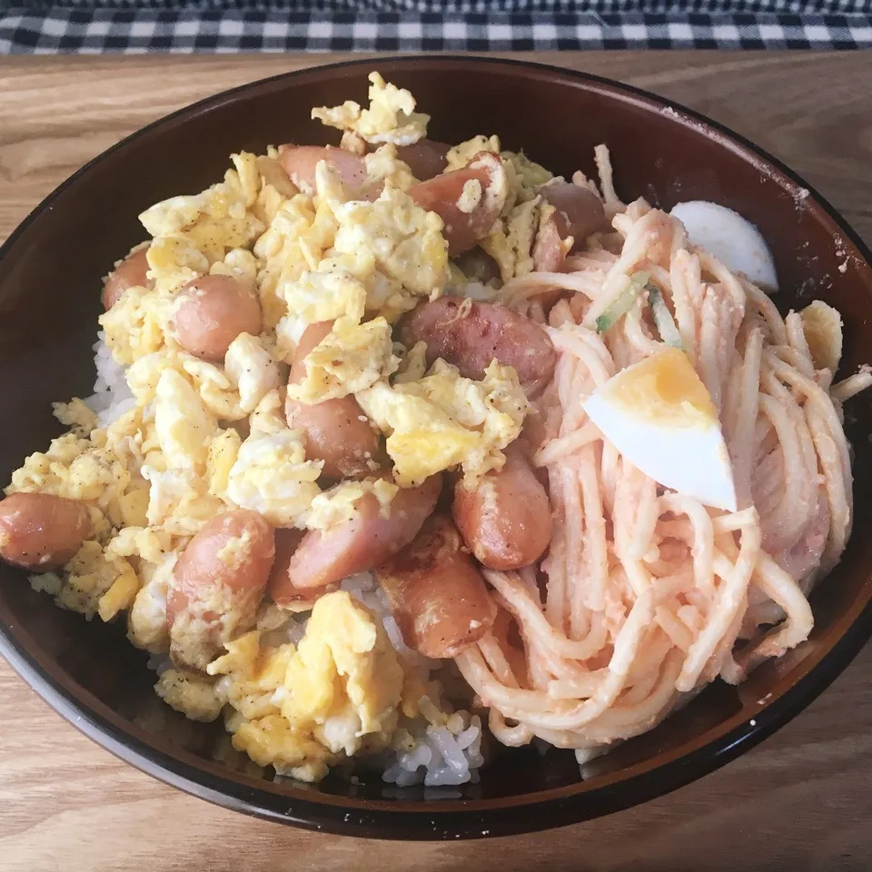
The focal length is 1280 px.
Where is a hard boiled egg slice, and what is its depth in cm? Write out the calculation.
Position in the image: (668, 428)
Opposite edges: (620, 371), (735, 510)
Apparent size = √((735 - 620)² + (510 - 371)²) = 180 px
True size ≈ 3.6 cm
Distance from the camera = focal length × true size / apparent size = 1280 × 3.6 / 180 = 25.6 cm
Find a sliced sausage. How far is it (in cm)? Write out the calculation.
Position in the image: (217, 585)
Opposite edges: (181, 665), (252, 512)
Apparent size = √((252 - 181)² + (665 - 512)²) = 169 px
True size ≈ 3.4 cm
Distance from the camera = focal length × true size / apparent size = 1280 × 3.4 / 169 = 25.8 cm
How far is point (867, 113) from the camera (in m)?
0.365
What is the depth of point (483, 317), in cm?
28.0
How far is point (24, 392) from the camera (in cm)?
29.5
